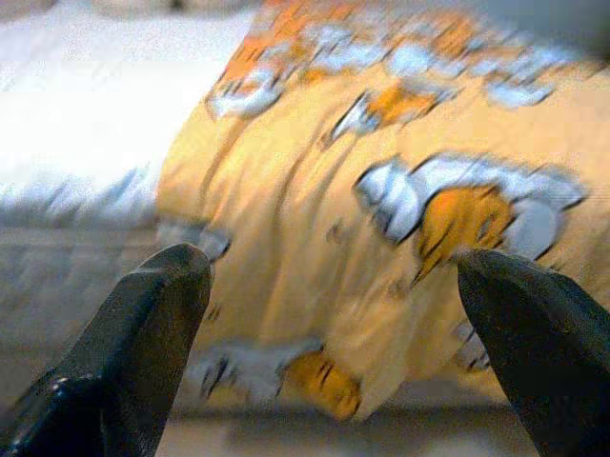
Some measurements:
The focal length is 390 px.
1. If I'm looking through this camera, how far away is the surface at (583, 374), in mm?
About 63 mm.
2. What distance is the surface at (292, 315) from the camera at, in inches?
Approximately 23.1 in.
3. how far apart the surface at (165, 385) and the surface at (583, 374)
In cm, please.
Looks like 7.3 cm.
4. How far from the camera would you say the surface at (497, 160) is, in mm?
Its depth is about 543 mm.
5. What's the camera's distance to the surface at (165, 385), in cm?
Somewhere near 7.4 cm.
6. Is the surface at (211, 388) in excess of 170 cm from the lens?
Nope
